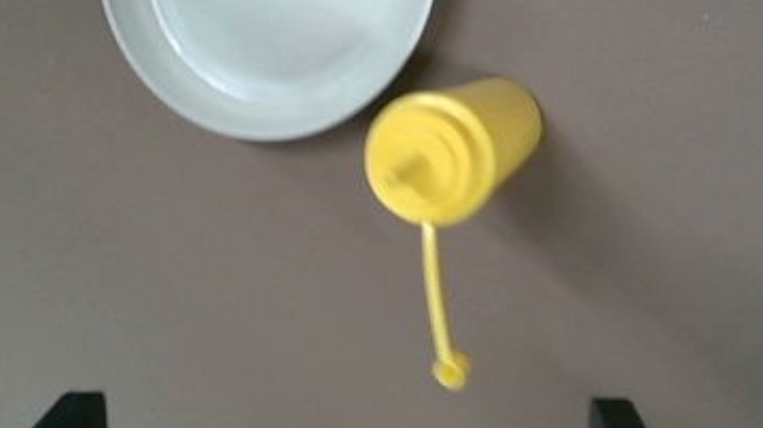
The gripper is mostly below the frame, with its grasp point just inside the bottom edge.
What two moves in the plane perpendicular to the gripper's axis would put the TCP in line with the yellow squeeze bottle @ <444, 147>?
Right: 2.3 cm; up: 3.6 cm
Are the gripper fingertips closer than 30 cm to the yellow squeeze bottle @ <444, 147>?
Yes
